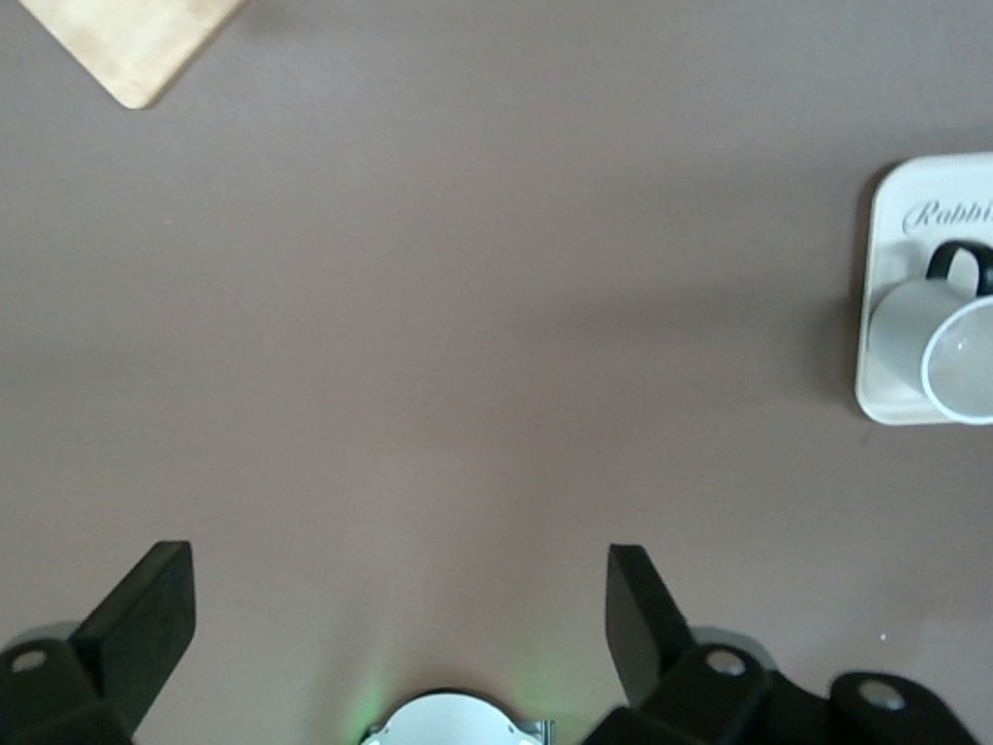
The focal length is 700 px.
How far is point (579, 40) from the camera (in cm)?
53.0
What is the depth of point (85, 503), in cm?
66.2
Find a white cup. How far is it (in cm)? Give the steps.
Position in the image: (921, 346)
Edge pixels: (942, 245), (942, 413)
Size in pixels = 413 − 245 = 168 px
True size ≈ 12.8 cm
Depth = focal length × true size / size in pixels = 700 × 12.8 / 168 = 53.3 cm
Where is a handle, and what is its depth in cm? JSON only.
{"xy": [990, 282], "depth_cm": 48.5}
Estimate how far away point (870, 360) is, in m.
0.577
